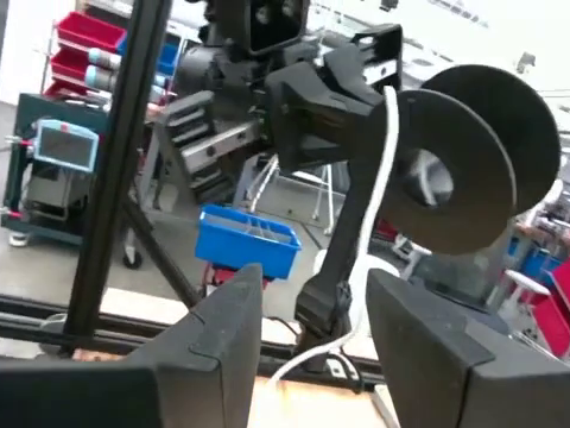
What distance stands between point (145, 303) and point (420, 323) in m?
0.68

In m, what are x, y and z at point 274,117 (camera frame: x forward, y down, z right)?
(0.211, -0.053, -0.006)

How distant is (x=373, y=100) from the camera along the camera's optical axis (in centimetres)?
20.2

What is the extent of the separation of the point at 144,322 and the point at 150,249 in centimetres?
15.7

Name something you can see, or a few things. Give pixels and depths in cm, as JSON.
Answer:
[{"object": "reel", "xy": [474, 161], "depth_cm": 13.1}]

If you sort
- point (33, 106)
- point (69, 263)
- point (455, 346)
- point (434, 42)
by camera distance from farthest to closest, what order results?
point (434, 42), point (69, 263), point (33, 106), point (455, 346)

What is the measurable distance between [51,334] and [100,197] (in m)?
0.21

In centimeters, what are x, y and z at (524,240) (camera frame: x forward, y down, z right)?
(318.5, 22.1, 198.0)

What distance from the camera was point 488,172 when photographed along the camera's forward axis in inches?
5.09

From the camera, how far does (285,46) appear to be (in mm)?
234

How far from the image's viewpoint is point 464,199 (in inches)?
5.46

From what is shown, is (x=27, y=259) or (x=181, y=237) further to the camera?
(x=181, y=237)

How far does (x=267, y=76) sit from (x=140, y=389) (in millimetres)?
196

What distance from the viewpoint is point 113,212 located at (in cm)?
49.2

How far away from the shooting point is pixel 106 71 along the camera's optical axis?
6.840ft

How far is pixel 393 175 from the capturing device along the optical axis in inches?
6.22

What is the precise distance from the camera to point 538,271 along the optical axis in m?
3.10

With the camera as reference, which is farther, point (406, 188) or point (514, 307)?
point (514, 307)
